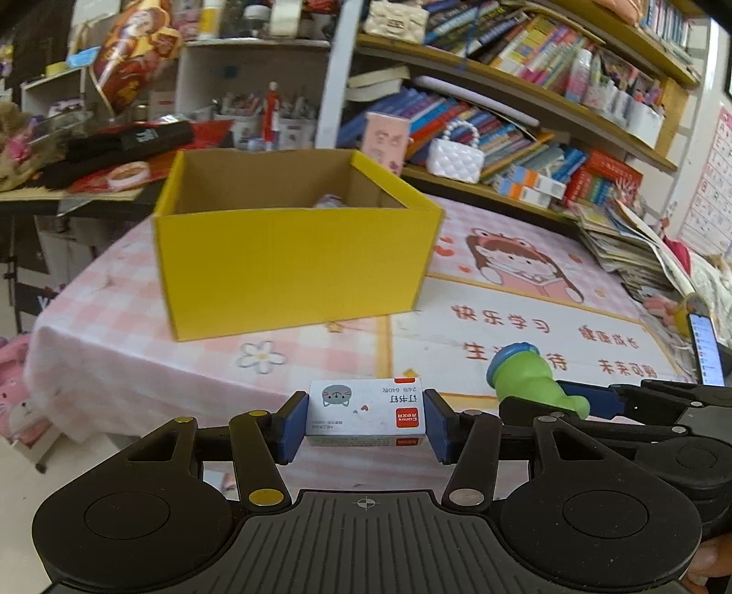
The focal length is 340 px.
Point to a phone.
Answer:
(707,350)

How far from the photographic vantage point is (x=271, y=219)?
23.0cm

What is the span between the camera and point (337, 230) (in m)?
0.258

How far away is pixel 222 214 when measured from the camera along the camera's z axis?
0.694 ft

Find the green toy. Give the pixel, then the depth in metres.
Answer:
[531, 379], 0.187 metres

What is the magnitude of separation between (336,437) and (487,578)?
0.097 meters

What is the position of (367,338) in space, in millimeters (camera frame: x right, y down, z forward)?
(-1, 22, 315)

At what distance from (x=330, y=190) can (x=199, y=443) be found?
0.419 m

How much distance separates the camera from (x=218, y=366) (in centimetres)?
25.5

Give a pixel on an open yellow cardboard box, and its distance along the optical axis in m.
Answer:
(293, 256), 0.258 m

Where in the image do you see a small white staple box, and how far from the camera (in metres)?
(366, 411), 0.137 metres

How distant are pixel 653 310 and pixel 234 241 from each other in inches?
28.93

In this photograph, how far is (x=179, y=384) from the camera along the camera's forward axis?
0.250 m

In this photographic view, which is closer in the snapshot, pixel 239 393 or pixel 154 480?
pixel 154 480

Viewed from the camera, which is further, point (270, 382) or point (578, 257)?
point (578, 257)

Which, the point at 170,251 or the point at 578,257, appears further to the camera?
the point at 578,257

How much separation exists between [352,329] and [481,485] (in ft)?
0.862

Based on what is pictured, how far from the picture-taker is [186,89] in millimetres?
644

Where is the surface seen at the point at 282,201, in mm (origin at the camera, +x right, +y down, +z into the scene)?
(-116, -152, 430)

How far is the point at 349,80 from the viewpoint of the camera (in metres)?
0.624

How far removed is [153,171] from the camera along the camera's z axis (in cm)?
50.0
